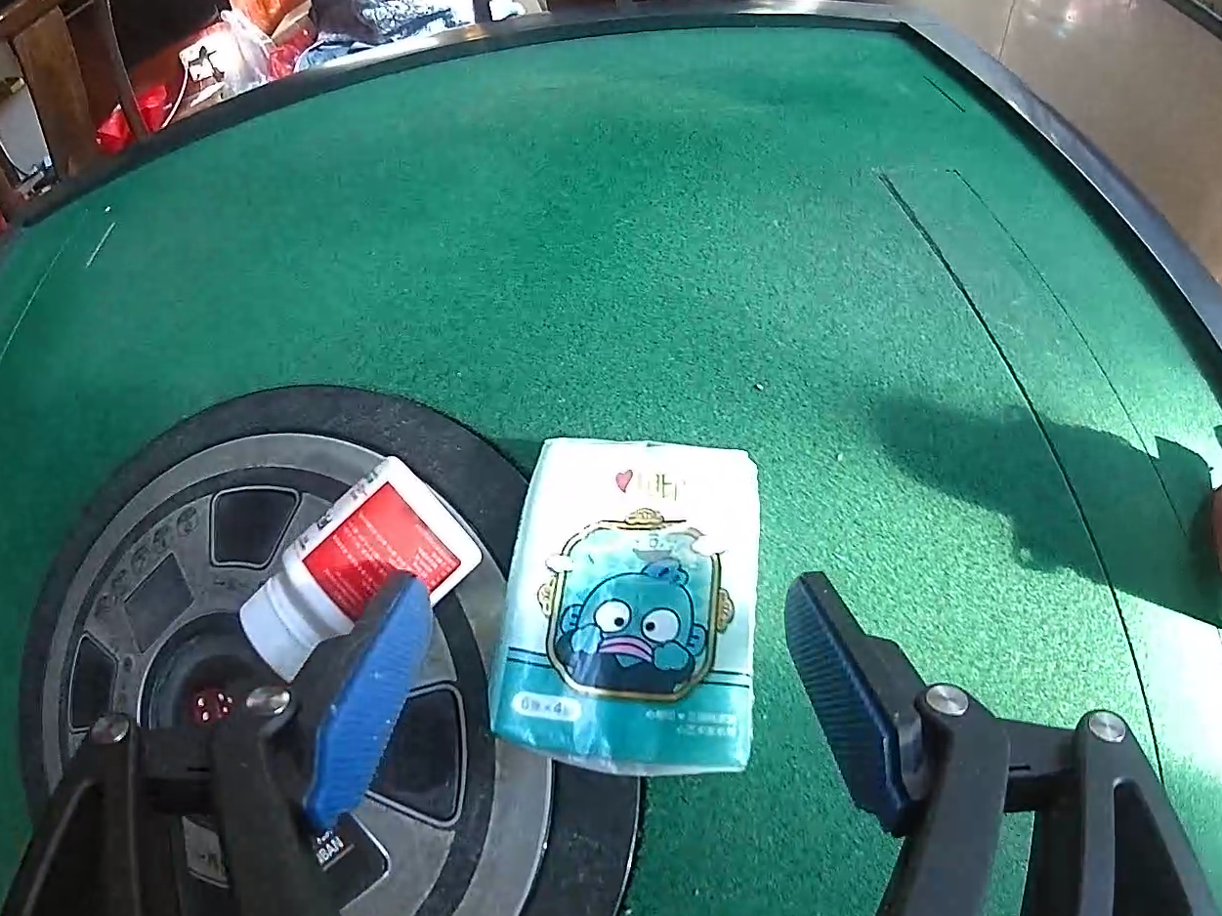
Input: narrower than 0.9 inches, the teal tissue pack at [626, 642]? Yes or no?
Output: No
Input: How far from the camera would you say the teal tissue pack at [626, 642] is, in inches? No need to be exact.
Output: Looks like 5 inches.
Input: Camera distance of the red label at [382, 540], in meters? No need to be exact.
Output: Somewhere near 0.13 meters.
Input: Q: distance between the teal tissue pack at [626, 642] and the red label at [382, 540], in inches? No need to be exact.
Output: About 2 inches, straight-line.
